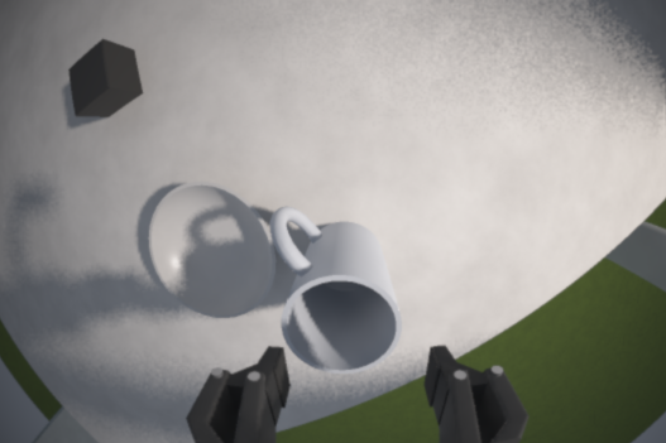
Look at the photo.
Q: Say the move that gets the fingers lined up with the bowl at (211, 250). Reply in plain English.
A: That's 13.1 cm to the left and 0.0 cm up.
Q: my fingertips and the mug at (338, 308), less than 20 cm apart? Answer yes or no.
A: yes
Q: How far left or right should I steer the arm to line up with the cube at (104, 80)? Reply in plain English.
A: Best guess: 20.4 cm to the left.
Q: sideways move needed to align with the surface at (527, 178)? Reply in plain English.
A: From here, 15.6 cm to the right.
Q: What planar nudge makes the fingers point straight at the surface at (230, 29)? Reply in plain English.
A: You'd go 10.8 cm to the left and 19.6 cm up.
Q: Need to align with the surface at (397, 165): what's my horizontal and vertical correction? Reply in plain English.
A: The offset is 3.3 cm to the right and 7.2 cm up.
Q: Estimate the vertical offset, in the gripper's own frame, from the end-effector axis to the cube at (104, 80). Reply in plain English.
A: Estimate: 16.0 cm up.
